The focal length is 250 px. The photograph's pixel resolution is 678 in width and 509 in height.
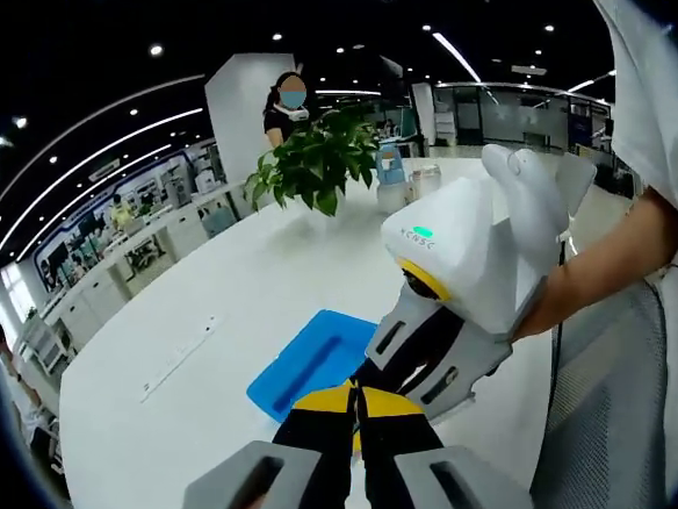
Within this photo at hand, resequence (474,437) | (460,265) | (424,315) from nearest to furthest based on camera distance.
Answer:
(460,265), (424,315), (474,437)

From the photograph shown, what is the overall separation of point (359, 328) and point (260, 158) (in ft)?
1.91

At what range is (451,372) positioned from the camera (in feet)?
0.38

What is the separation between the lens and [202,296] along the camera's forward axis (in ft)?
1.88

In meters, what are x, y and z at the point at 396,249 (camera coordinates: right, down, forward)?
(0.025, -0.002, 0.103)

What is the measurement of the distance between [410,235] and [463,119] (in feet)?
21.08

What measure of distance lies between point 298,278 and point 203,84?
4.11 metres

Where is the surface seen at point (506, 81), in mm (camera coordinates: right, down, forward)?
(3795, -4174, 3651)

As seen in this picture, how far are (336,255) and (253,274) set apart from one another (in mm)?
221

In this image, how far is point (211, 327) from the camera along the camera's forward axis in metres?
0.46

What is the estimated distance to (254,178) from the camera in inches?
26.11

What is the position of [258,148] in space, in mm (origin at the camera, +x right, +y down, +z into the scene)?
(-1052, -1362, 2817)

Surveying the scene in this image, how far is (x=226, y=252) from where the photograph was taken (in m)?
0.79

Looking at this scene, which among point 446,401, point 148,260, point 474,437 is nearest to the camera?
point 446,401

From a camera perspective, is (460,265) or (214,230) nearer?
(460,265)

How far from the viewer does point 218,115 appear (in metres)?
2.73

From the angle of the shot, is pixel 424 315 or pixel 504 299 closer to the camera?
pixel 504 299

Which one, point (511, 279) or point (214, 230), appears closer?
point (511, 279)

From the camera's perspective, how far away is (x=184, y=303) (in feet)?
1.86

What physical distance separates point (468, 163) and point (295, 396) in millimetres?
1416

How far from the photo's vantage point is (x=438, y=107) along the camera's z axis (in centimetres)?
489.7

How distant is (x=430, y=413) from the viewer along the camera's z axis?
0.11 m
